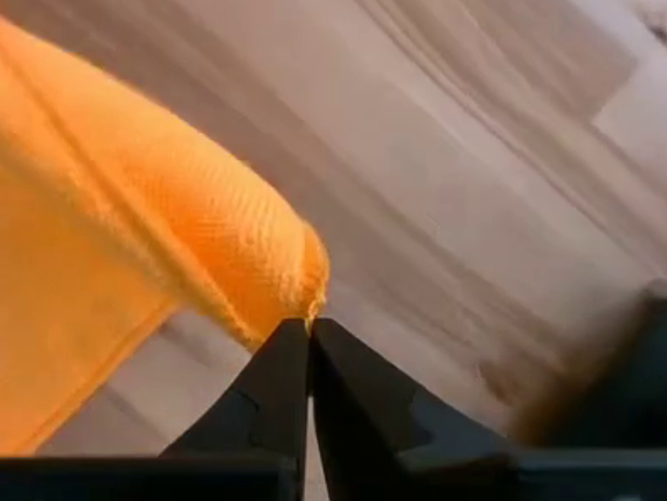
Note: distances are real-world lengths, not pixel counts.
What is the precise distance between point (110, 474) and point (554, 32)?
260 mm

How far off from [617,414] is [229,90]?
203 mm

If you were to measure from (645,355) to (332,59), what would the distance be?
0.17 meters

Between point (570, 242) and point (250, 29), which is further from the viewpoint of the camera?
point (570, 242)

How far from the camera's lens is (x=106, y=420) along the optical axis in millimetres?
220

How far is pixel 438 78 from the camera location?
237mm

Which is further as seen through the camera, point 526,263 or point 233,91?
point 526,263

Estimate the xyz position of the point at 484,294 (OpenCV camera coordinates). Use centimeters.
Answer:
(6.4, 1.9, 24.4)

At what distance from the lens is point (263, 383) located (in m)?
0.07

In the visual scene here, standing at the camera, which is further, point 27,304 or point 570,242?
point 570,242

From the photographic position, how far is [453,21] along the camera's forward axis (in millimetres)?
237

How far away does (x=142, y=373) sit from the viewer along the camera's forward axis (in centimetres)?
22.2

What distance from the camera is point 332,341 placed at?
93mm

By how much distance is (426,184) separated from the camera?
0.781 feet

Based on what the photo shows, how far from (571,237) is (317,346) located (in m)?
0.19

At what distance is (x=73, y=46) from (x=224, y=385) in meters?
0.15

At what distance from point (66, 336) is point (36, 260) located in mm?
34

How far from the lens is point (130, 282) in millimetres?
216

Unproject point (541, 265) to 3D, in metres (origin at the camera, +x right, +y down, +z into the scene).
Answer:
(0.088, 0.006, 0.248)

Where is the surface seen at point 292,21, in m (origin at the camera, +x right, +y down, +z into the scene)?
(-0.018, -0.096, 0.226)

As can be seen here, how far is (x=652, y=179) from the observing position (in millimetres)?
254
